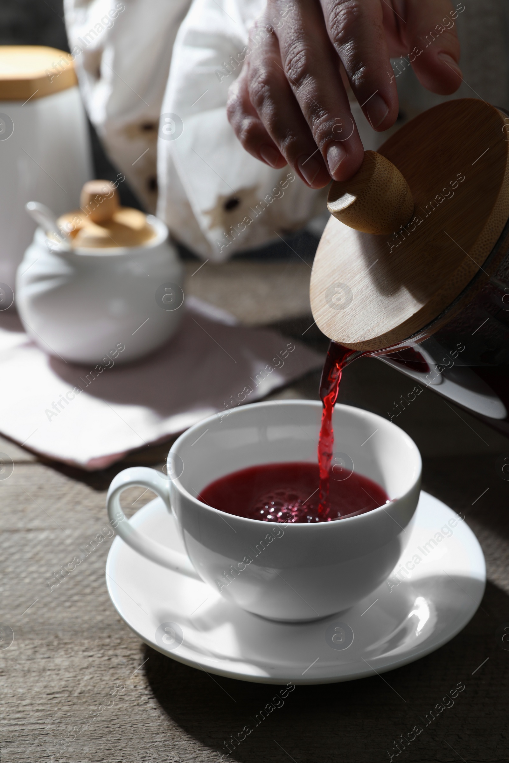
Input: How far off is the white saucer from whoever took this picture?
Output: approximately 414 millimeters
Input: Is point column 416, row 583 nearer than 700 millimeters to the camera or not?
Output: yes
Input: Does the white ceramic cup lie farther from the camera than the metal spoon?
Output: no
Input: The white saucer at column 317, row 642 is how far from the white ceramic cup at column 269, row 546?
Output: approximately 45 millimeters
